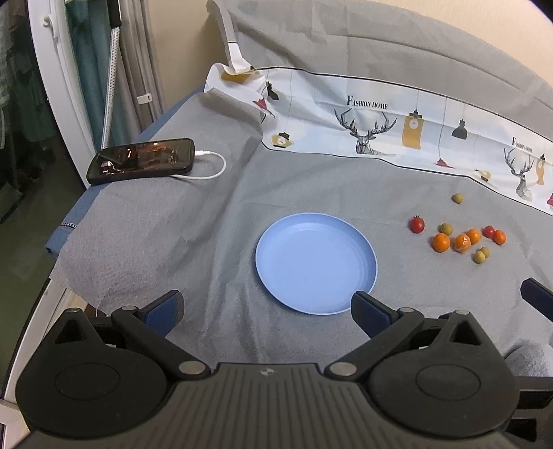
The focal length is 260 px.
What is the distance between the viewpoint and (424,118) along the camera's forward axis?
602mm

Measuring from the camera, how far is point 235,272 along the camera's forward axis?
0.399m

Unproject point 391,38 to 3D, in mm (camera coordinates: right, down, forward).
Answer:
(328, -519, 491)

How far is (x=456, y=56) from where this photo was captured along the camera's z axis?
457 mm

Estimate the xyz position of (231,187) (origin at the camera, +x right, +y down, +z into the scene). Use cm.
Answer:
(-6.9, -7.7, 44.9)

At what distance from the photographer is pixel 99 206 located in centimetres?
26.8

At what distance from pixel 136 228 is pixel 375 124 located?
67.6cm

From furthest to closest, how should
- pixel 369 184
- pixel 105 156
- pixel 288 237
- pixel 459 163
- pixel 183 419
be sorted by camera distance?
pixel 459 163
pixel 369 184
pixel 288 237
pixel 105 156
pixel 183 419

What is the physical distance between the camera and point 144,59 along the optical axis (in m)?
0.714

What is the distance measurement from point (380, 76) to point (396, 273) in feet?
1.728

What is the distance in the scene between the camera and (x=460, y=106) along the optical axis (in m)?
0.540

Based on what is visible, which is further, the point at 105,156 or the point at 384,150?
the point at 384,150

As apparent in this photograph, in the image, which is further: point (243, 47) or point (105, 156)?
point (243, 47)

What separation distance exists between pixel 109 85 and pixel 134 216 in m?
0.534

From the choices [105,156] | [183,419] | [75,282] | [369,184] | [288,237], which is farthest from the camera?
[369,184]

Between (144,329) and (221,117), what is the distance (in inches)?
18.12

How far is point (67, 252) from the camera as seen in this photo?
0.734 feet

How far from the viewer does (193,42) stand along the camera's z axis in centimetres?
73.3

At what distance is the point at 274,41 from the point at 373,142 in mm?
398

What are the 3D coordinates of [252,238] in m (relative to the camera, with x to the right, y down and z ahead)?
(-0.030, 0.014, 0.446)

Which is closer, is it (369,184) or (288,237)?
(288,237)

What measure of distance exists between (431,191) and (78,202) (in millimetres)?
715

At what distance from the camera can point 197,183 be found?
1.131 ft
